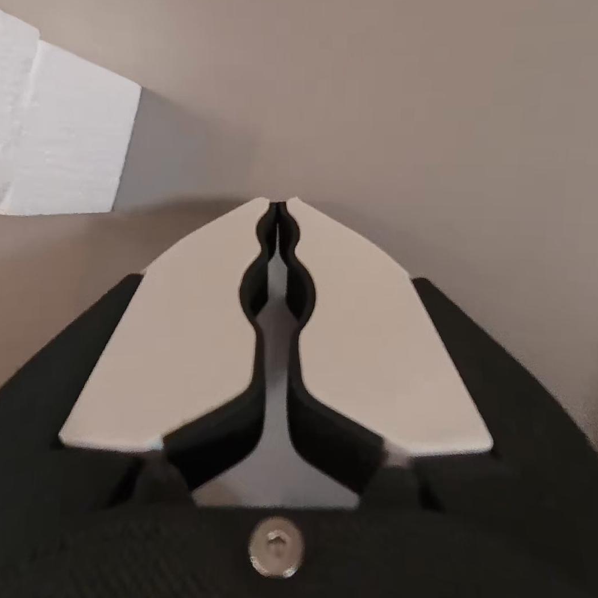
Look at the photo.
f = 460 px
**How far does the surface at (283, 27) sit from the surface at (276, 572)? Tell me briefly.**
14.7 cm or so.

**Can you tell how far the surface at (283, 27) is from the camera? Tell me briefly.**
14.0 cm.

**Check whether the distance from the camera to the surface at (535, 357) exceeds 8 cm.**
yes

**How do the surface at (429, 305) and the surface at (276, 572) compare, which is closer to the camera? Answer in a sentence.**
The nearer one is the surface at (276, 572).

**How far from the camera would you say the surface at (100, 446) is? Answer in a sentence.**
That's 6.7 cm.

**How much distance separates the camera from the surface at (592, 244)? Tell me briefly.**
Maybe 13.7 cm.

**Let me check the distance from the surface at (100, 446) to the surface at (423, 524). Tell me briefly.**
Straight line: 4.3 cm.

